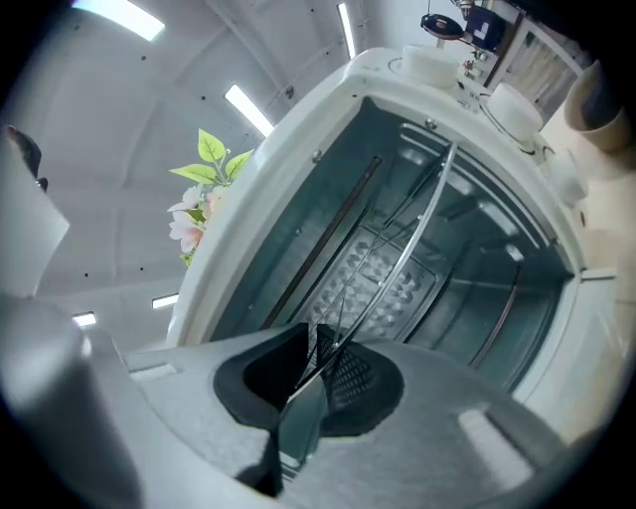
Q1. What depth would a depth sensor at the camera report for point (287, 149)?
A1. 6.6 cm or so.

Q2. Which object lies further away from the lens, point (221, 263) or point (197, 243)?
A2. Farther: point (197, 243)

Q3. distance camera point (366, 278)
A3. 28.6 cm or so.

Q4. So how far away from us is point (197, 239) in this picture?
A4. That's 16.4 cm.

Q5. Of point (401, 188) and point (430, 324), which sits deeper in the scene?
A5. Looks like point (430, 324).

Q6. how far apart point (287, 149) and point (366, 278)
A6. They're about 27.0 cm apart.

